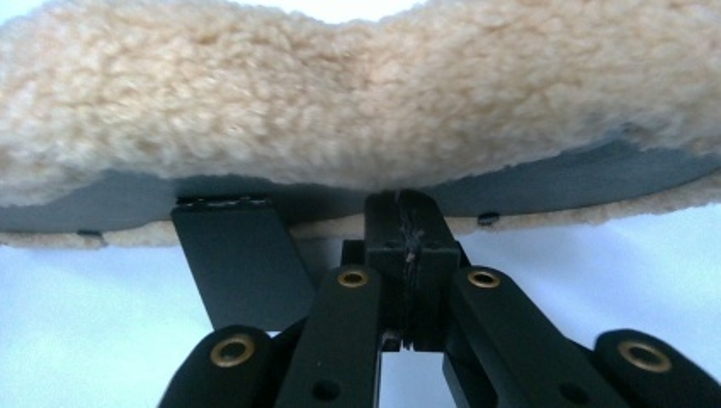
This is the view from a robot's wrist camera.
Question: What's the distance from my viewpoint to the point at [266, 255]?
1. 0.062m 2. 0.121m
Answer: 2

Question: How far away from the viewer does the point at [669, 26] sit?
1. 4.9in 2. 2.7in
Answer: 2

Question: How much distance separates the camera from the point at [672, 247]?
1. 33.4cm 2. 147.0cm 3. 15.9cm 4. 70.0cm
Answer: 3

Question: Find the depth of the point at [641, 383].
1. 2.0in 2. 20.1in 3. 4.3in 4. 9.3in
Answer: 1

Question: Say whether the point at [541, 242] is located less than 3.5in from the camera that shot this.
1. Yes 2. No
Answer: 2

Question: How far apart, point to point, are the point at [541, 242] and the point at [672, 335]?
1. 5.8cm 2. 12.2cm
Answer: 1

